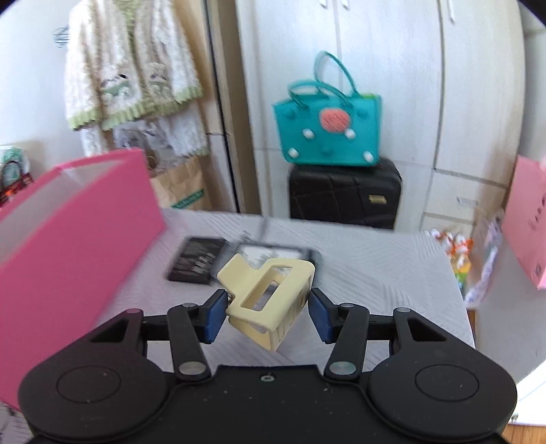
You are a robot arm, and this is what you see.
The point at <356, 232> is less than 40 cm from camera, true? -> yes
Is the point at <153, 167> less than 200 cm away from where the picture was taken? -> yes
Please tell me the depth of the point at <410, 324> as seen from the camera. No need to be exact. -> 8 cm
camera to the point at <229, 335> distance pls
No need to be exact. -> 19 cm
